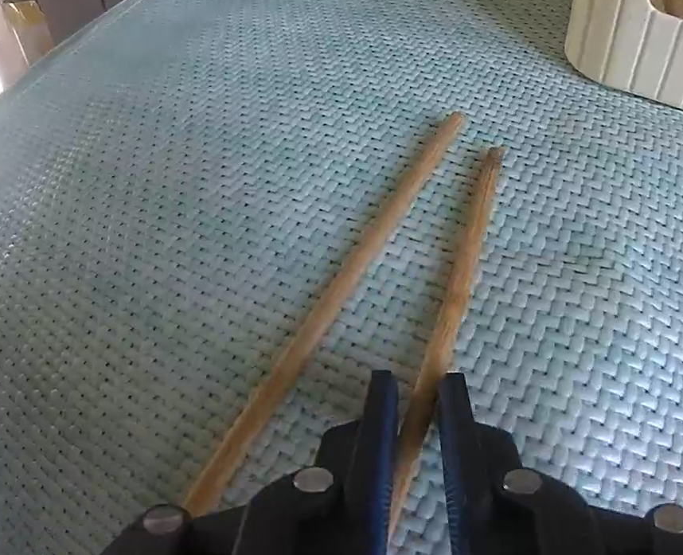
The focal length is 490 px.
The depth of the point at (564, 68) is 218 millimetres.
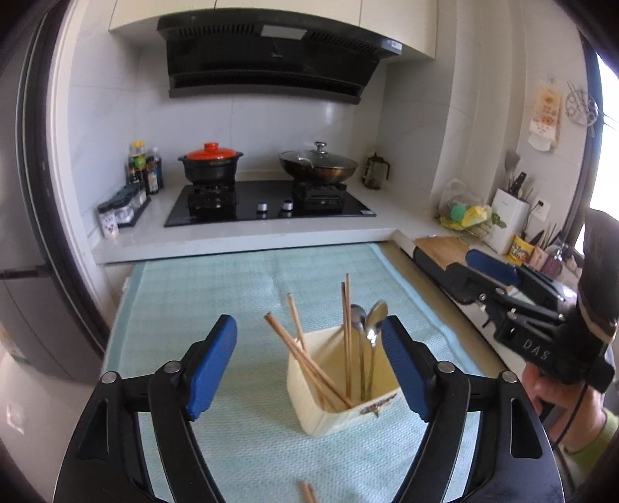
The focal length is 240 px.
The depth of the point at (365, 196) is 1062 millimetres.
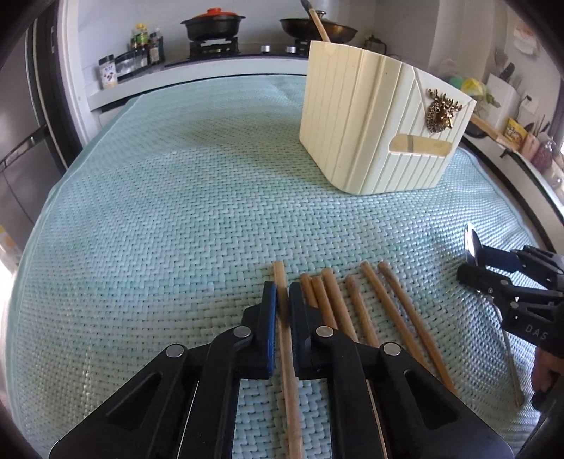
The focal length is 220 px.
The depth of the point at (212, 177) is 195 millimetres.
